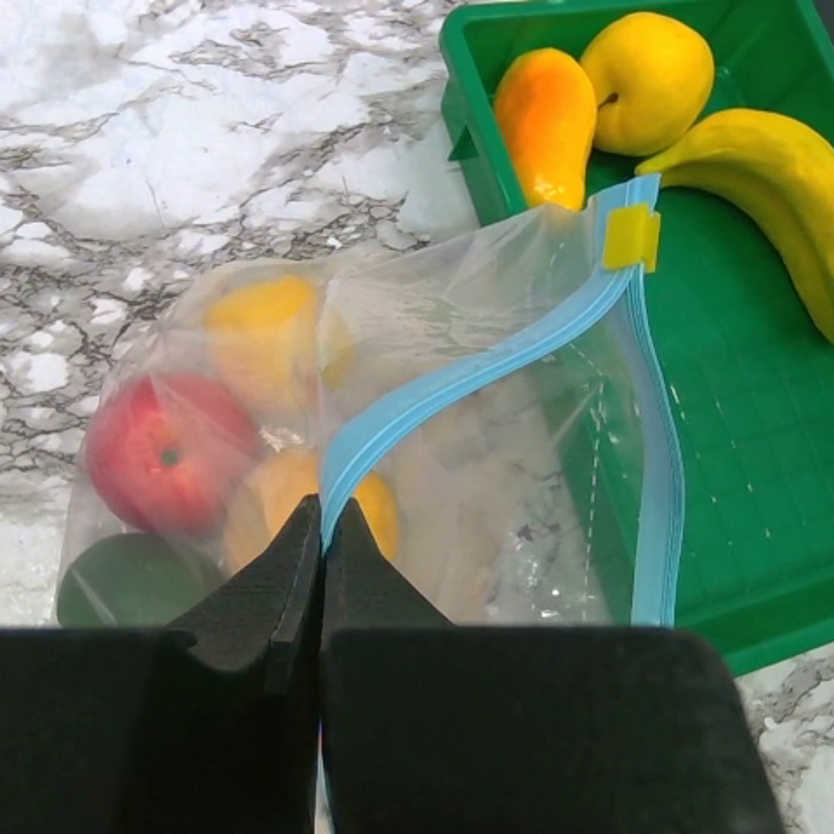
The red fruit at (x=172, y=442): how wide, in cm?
I'd estimate 7.0 centimeters.
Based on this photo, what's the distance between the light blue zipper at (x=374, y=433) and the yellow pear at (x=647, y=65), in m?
Roughly 0.349 meters in a straight line.
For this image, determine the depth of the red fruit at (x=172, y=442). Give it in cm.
Close to 28.6 centimeters.
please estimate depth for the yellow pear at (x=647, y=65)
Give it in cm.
Somewhere near 37.3 centimeters.
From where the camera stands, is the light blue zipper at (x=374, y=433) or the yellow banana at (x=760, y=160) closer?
It looks like the light blue zipper is nearer.
